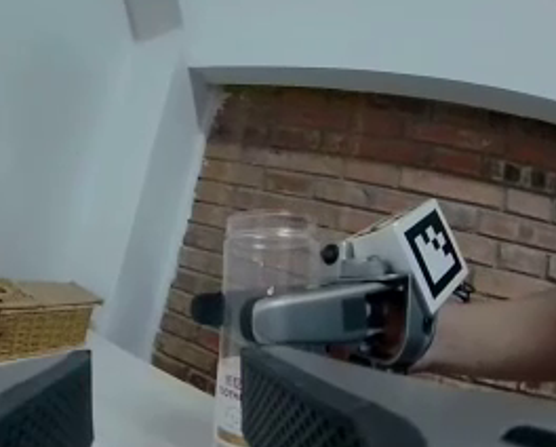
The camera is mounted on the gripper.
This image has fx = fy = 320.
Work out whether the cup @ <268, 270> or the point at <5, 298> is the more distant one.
The farther one is the point at <5, 298>.
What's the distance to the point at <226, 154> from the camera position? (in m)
It's 0.80 metres away.
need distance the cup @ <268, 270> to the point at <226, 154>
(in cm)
Close to 65 centimetres.
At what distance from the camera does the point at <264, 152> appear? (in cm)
I'd say 79 centimetres.
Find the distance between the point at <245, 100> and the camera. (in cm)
Somewhere near 81 centimetres.
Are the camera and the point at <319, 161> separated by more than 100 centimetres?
No.
